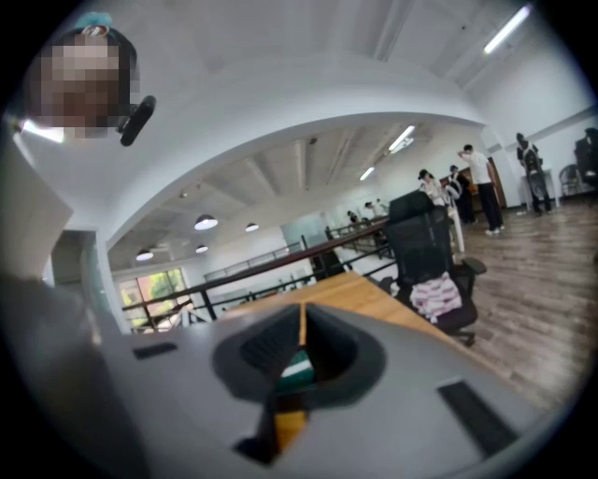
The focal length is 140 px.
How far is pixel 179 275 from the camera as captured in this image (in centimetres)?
494.2

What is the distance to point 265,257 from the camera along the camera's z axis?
6512 mm

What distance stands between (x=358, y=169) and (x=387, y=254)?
448.7cm

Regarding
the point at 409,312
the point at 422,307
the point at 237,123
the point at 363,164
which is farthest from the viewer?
the point at 363,164

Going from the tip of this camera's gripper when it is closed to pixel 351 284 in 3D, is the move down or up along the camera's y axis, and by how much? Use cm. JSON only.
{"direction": "down", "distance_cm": 22.4}

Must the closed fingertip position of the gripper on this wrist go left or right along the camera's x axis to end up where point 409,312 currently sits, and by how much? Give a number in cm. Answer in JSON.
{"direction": "right", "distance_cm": 35.7}

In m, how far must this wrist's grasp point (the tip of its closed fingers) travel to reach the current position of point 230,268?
7.252

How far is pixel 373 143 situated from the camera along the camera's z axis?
4.011m

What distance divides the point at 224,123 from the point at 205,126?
0.917 feet

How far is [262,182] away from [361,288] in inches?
202.82

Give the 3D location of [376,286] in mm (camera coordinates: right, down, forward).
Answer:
(358, 249, 620)

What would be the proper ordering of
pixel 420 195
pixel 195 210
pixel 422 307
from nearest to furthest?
pixel 422 307 → pixel 420 195 → pixel 195 210

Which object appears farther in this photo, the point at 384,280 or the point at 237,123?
the point at 237,123

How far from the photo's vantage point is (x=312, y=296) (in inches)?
30.76

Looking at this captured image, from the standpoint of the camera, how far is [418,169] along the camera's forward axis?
3805 mm

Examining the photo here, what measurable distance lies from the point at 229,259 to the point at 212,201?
2.932 metres

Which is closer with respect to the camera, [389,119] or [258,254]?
[389,119]

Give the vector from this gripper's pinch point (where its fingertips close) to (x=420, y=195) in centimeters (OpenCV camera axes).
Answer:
(87.0, -35.2, 73.3)

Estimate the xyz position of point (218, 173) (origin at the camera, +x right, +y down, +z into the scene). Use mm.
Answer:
(-2418, -1776, 3477)

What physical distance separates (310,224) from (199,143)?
568.9 cm

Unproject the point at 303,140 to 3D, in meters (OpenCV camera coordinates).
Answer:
(0.009, -2.458, 3.244)

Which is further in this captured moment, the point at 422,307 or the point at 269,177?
the point at 269,177

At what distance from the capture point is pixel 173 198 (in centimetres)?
329.4

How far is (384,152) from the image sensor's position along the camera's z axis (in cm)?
424.5

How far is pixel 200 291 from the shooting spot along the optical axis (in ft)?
3.919

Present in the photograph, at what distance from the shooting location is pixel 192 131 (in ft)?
3.899

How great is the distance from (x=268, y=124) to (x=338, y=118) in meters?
0.714
